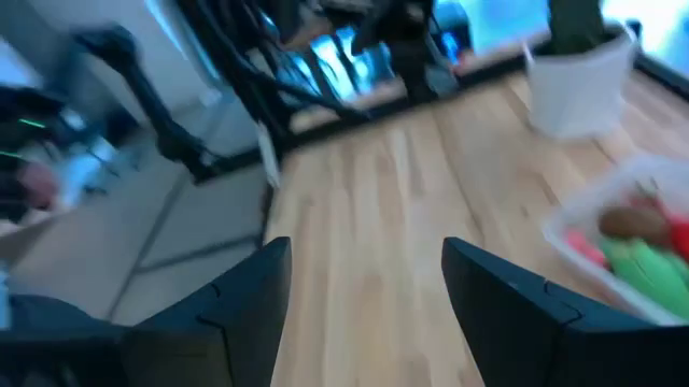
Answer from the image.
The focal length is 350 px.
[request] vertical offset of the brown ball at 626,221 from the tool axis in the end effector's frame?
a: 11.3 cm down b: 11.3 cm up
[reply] a: 11.3 cm down
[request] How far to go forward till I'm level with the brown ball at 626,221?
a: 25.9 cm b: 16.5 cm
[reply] a: 25.9 cm
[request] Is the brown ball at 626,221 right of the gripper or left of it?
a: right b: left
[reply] a: right
